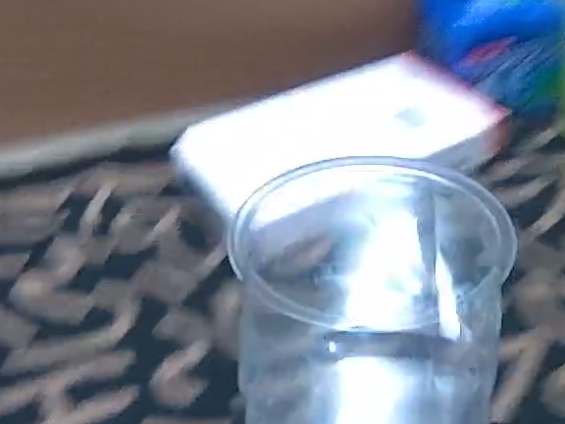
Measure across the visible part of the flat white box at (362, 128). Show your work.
Physical span ≈ 13.1 cm
Edges: (181, 172), (489, 99)
Span in the image = √((489 − 181)² + (172 − 99)²) = 317 px
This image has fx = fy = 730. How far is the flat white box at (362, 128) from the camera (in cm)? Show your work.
Distance from the camera = focal length × physical span / span in the image = 730 × 13.1 / 317 = 30.2 cm
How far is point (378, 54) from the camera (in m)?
0.351
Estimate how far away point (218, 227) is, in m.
0.272
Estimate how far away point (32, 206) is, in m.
0.283
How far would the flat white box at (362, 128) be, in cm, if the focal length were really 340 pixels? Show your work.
Distance from the camera = focal length × physical span / span in the image = 340 × 13.1 / 317 = 14.1 cm
